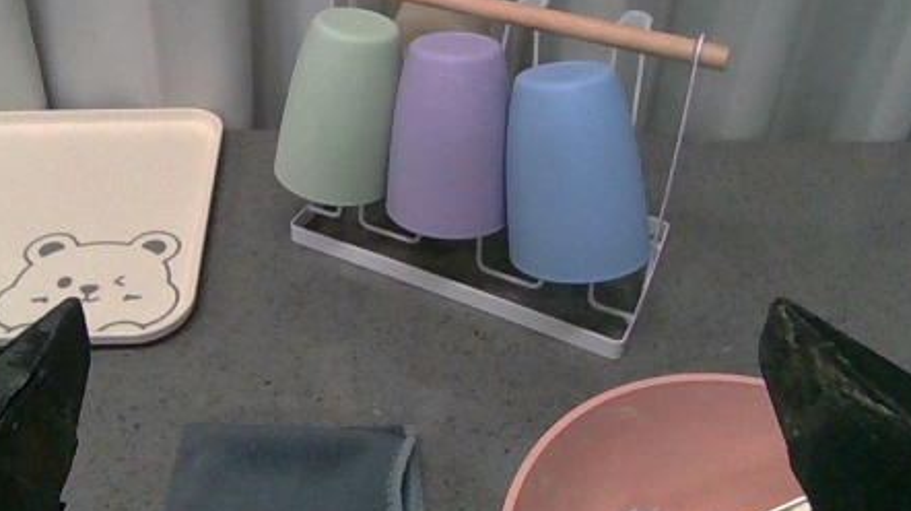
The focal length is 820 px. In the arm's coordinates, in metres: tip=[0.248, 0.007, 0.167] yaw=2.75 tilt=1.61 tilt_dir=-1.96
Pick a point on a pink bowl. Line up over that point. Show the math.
Pink bowl: at (652, 497)
Where the gripper would land: below the image
Offset right in the image ≈ 0.119 m
Offset up in the image ≈ 0.158 m
Image right, in the arm's axes = (cos(yaw), sin(yaw)) = (cos(2.75), sin(2.75)) = (-0.924, 0.382)
Image up, in the arm's axes = (-sin(yaw), cos(yaw)) = (-0.382, -0.924)
Move = offset right * image right + offset up * image up = 0.119 * (-0.924, 0.382) + 0.158 * (-0.382, -0.924) = (-0.170, -0.101) m
Goal = tip + move = (0.248, 0.007) + (-0.170, -0.101) = (0.078, -0.094) m
Distance to move = sqrt((-0.170)^2 + (-0.101)^2) = 0.198 m
Lined up before the move (within 0.02 m)? 0.198 >= 0.02, so no
